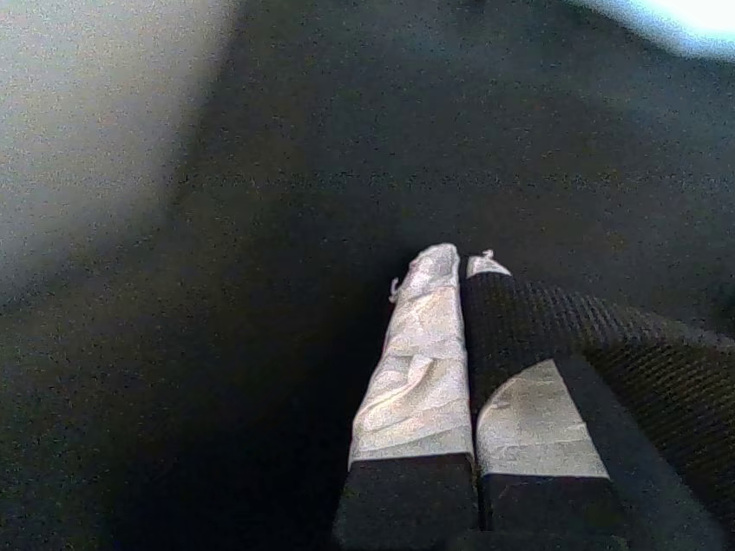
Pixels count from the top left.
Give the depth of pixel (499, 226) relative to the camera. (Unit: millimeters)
220
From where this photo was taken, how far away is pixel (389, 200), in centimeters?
22.6
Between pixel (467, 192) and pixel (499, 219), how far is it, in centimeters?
1.7
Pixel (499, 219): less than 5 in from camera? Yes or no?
no
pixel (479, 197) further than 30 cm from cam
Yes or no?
no
